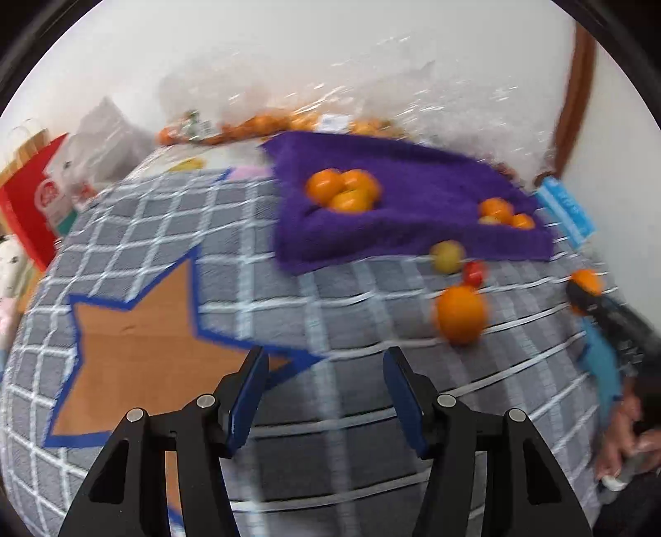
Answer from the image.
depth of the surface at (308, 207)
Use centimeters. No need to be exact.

~15 cm

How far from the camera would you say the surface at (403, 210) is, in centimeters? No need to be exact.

~24 cm

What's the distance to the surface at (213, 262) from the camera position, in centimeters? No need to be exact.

~17 cm

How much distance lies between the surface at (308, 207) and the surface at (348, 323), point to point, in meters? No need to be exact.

~0.08 m

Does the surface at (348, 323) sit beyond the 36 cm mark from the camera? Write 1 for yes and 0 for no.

0

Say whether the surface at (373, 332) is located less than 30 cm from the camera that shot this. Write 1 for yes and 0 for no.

1

